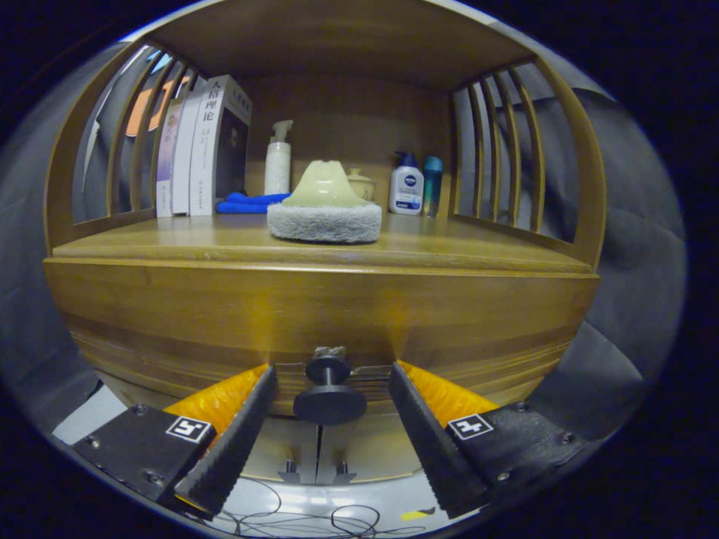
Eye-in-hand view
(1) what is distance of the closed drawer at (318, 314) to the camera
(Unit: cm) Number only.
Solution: 12.0
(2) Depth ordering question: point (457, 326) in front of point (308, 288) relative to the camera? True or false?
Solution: False.
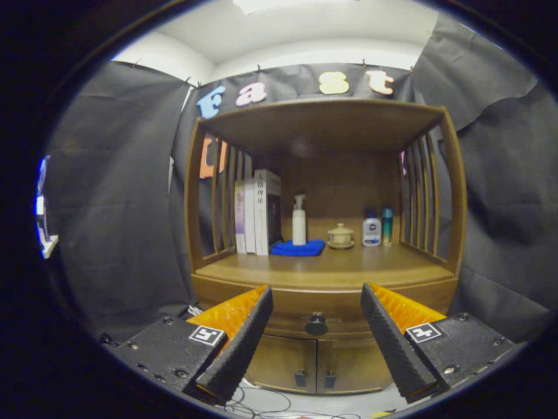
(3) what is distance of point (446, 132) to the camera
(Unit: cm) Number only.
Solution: 23.4
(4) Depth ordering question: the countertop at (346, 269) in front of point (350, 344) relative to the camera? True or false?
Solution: False.
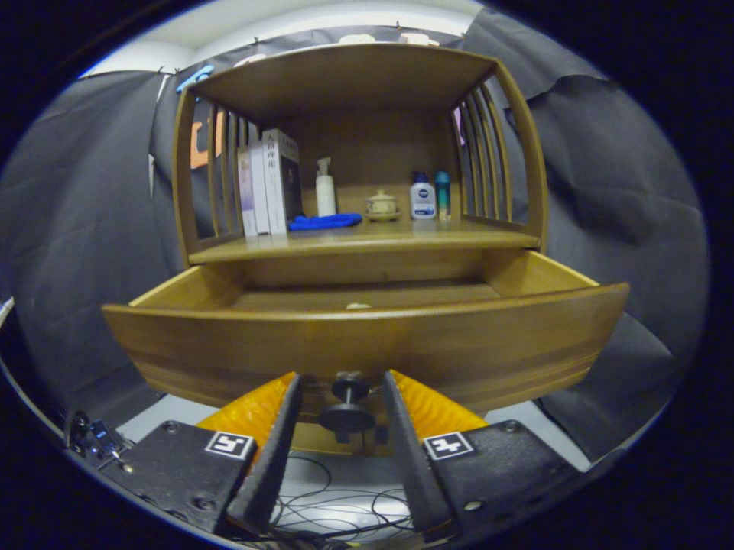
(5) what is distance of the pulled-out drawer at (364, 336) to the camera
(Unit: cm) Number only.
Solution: 13.3
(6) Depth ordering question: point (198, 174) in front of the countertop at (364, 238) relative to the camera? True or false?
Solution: False.
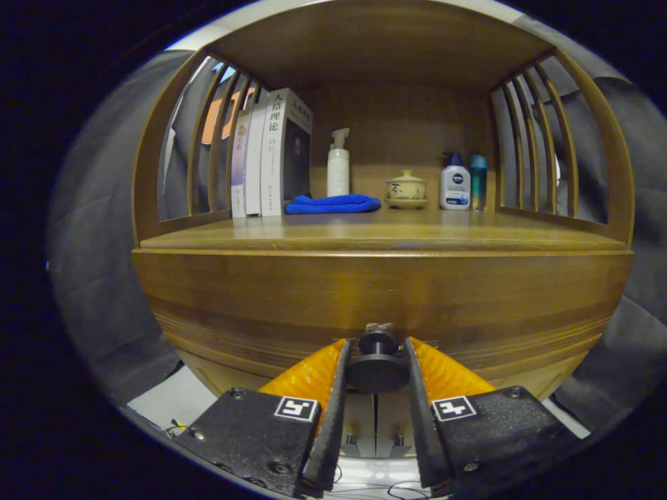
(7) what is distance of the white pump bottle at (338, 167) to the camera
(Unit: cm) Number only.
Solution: 41.6
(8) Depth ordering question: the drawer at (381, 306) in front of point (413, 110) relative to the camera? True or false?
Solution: True.
